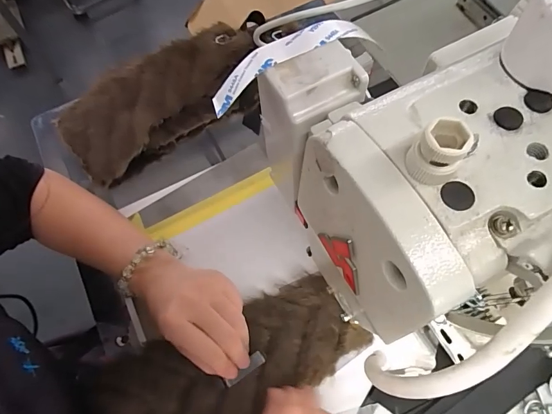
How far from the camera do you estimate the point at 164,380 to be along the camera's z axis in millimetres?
350

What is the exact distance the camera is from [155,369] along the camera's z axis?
0.35m

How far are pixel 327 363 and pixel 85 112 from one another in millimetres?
396

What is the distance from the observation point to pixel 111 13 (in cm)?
182.3

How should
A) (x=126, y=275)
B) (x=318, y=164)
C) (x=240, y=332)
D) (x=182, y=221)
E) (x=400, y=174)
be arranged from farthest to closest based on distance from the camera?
(x=182, y=221) → (x=126, y=275) → (x=240, y=332) → (x=318, y=164) → (x=400, y=174)

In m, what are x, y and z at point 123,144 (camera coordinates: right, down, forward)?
(-0.180, -0.074, 0.432)

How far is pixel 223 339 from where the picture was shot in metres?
0.29

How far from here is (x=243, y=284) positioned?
394 millimetres

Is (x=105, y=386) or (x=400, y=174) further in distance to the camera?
(x=105, y=386)

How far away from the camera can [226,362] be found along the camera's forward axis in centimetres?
29.7

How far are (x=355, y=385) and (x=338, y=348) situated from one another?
0.124 feet

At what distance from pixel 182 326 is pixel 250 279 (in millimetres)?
118

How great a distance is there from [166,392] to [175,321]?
104mm

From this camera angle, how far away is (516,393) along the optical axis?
0.33 m

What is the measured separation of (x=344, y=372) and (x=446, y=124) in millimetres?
290

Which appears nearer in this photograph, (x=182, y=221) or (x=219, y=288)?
(x=219, y=288)

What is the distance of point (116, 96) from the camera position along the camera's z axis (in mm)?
449

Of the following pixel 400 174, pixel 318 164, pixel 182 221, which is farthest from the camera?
pixel 182 221

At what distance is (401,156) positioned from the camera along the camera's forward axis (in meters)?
0.15

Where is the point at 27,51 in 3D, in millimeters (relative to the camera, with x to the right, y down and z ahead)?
(-1148, -721, 1694)

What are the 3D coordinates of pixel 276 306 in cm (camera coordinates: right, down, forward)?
(0.0, 10.2, 37.2)

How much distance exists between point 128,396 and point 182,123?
31.0 cm
